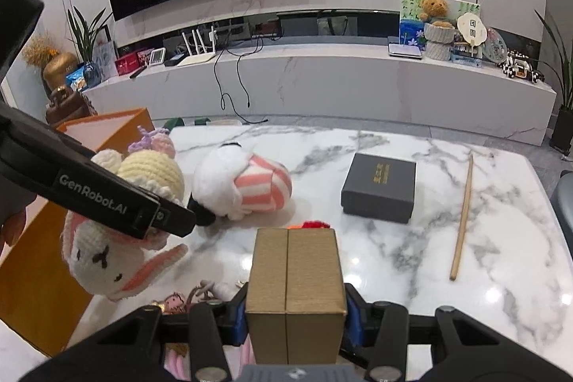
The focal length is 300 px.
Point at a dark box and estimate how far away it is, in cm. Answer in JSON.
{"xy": [378, 189], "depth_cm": 29.4}
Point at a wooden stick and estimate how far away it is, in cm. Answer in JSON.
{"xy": [470, 169], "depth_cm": 35.5}
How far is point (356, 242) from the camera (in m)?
0.291
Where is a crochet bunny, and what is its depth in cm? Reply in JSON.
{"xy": [234, 183], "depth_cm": 28.5}
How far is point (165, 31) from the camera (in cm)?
139.7
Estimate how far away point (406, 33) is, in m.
1.153
